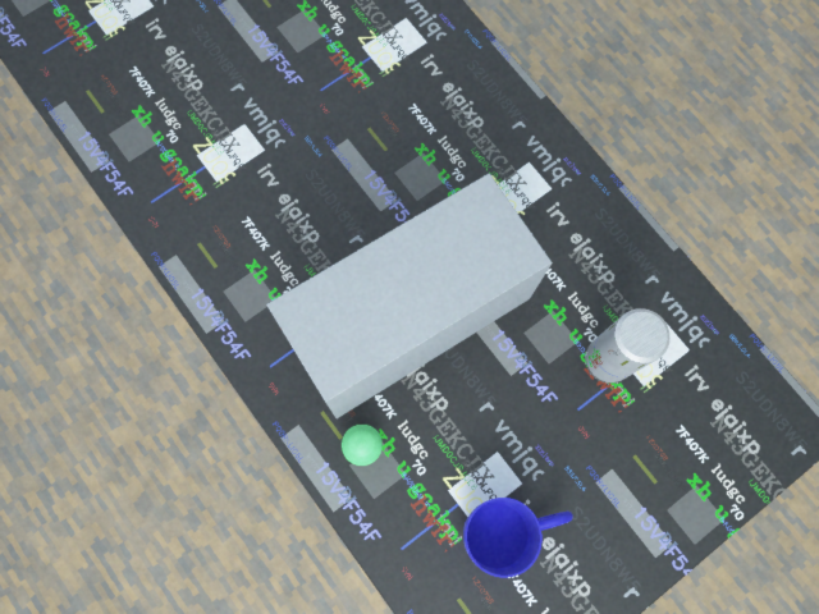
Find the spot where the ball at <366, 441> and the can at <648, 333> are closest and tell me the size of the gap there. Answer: 240 mm
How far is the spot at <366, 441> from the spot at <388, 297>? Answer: 162 mm
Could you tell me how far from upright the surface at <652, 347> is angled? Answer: 90°
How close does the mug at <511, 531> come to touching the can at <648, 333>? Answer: 147 mm
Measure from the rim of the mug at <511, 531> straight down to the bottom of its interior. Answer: 59 mm
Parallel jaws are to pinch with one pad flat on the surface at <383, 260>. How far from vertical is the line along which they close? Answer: 0°
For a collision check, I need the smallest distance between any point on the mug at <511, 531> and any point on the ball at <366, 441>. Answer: 111 mm
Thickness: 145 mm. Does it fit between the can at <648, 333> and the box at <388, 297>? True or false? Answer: false
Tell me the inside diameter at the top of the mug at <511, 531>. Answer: 71 mm
